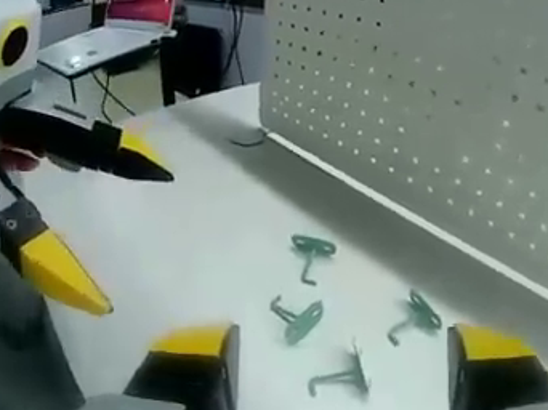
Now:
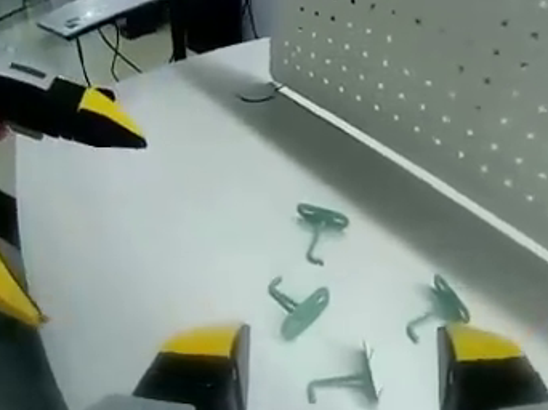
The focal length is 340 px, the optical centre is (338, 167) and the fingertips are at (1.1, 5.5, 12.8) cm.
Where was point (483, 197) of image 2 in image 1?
[450, 225]
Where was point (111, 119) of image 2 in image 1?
[146, 157]
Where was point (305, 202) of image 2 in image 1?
[298, 233]
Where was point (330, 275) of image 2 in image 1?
[323, 293]
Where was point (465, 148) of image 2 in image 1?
[433, 183]
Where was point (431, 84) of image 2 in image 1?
[404, 130]
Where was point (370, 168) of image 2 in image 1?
[353, 205]
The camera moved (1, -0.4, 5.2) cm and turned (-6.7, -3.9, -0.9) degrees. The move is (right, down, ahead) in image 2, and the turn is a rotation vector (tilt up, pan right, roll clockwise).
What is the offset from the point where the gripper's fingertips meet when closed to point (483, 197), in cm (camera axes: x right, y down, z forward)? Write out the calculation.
Same point in image 1: (450, 225)
Lens distortion: small
With the camera's turn undone = (450, 225) rotated by (6.7, 3.9, 0.9) degrees = (474, 188)
Parallax in x = 474 - 483 = -9 px, too small to triangulate
Depth by eye ~ 30.0 cm
Right of the camera ~ 13.7 cm
Down from the camera ~ 2.9 cm
Offset = (right, down, depth) - fingertips = (13.7, 2.9, 30.0) - (1.1, 5.5, 12.8) = (12.6, -2.6, 17.2) cm
Between the fingers? no
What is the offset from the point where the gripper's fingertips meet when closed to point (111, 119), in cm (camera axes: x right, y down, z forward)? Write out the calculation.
Same point in image 1: (146, 157)
Lens distortion: too large to triangulate
Depth by eye ~ 15.6 cm
Right of the camera ~ -12.5 cm
Down from the camera ~ -2.7 cm
Offset = (right, down, depth) - fingertips = (-12.5, -2.7, 15.6) - (1.1, 5.5, 12.8) = (-13.6, -8.2, 2.8) cm
Between the fingers? no
